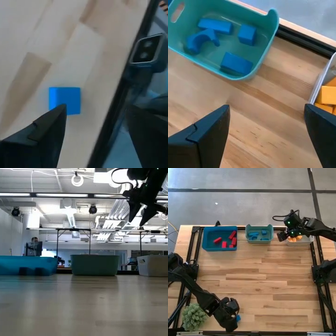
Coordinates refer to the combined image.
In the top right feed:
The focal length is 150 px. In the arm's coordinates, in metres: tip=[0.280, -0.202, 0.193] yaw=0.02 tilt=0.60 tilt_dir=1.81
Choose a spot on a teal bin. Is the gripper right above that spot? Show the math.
Teal bin: pixel (172, 34)
Spot straight below the gripper: (274, 116)
Gap right in the picture ~ -0.201 m
Gap up in the picture ~ 0.162 m
Picture right, in the arm's axes = (cos(yaw), sin(yaw)) = (cos(0.02), sin(0.02)) = (1.000, 0.020)
Picture up, in the arm's axes = (-sin(yaw), cos(yaw)) = (-0.020, 1.000)
Move = gap right * picture right + gap up * picture up = -0.201 * (1.000, 0.020) + 0.162 * (-0.020, 1.000) = (-0.204, 0.158) m
New position = tip + move = (0.280, -0.202) + (-0.204, 0.158) = (0.076, -0.044) m
Distance to move = sqrt((-0.204)**2 + 0.158**2) = 0.258 m
Lined up (within 0.02 m)? 0.258 >= 0.02, so no
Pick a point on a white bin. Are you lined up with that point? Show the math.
White bin: pixel (326, 70)
Spot straight below the gripper: (274, 116)
Gap right in the picture ~ 0.083 m
Gap up in the picture ~ 0.067 m
Picture right, in the arm's axes = (cos(yaw), sin(yaw)) = (cos(0.02), sin(0.02)) = (1.000, 0.020)
Picture up, in the arm's axes = (-sin(yaw), cos(yaw)) = (-0.020, 1.000)
Move = gap right * picture right + gap up * picture up = 0.083 * (1.000, 0.020) + 0.067 * (-0.020, 1.000) = (0.082, 0.069) m
New position = tip + move = (0.280, -0.202) + (0.082, 0.069) = (0.362, -0.133) m
Distance to move = sqrt(0.082**2 + 0.069**2) = 0.107 m
Lined up (within 0.02 m)? 0.107 >= 0.02, so no
